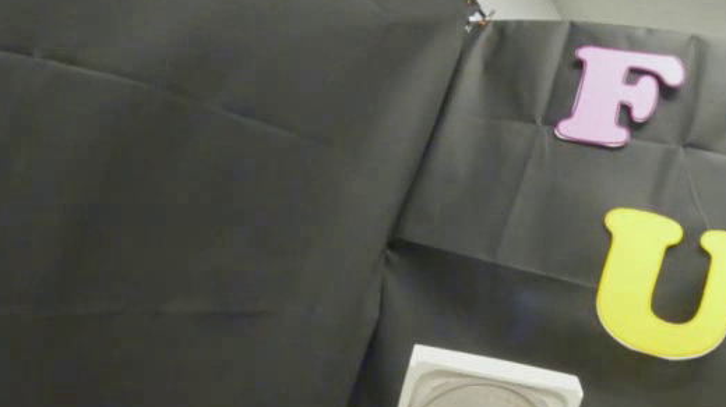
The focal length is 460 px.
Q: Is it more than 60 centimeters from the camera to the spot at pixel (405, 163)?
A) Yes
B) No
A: A) Yes
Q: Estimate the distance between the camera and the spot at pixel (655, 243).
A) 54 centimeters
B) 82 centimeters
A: B) 82 centimeters
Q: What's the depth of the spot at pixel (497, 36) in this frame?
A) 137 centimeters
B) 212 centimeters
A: A) 137 centimeters
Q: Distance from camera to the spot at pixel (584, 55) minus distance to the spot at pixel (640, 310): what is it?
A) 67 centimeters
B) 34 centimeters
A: B) 34 centimeters
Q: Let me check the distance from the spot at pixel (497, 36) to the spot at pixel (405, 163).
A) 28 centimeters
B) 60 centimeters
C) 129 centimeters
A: B) 60 centimeters
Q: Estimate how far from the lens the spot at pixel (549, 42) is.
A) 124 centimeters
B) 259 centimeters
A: A) 124 centimeters
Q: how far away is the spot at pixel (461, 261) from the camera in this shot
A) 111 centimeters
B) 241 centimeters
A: A) 111 centimeters
